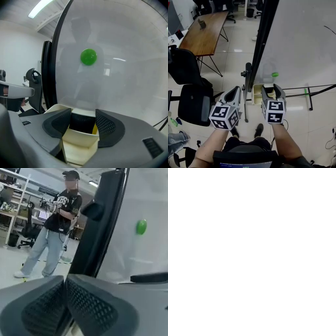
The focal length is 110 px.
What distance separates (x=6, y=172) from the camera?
92.77 inches

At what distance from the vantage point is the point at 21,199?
2.916m

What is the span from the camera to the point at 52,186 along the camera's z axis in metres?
3.907

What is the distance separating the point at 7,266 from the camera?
1.720 m

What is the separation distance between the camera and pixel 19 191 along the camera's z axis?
9.451 ft

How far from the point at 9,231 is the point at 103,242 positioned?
2.891 meters

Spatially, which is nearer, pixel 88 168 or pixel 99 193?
pixel 99 193

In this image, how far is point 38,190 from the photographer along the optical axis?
147.08 inches

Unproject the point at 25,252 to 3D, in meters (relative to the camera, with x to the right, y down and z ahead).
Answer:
(-1.390, 0.063, 2.483)

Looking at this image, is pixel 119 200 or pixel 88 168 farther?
pixel 88 168

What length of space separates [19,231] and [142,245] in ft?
13.067

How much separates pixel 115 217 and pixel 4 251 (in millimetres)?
2560

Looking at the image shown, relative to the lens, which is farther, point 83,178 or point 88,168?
point 83,178

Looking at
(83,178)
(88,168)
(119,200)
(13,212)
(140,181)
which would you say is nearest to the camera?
(119,200)

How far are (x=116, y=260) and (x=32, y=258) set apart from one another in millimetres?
1641

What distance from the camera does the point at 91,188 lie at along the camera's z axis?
14.117ft

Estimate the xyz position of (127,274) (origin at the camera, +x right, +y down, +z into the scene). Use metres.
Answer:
(0.099, 0.054, 0.262)

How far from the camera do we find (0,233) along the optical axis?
2.513 metres

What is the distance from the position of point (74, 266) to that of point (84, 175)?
487.3 centimetres

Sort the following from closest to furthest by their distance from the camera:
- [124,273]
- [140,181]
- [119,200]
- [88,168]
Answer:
[119,200] < [140,181] < [124,273] < [88,168]

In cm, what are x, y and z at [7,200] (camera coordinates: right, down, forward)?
(-227.1, -143.0, 252.7)

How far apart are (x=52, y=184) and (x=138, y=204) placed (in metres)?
4.762

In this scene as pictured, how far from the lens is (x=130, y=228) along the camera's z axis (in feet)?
0.640
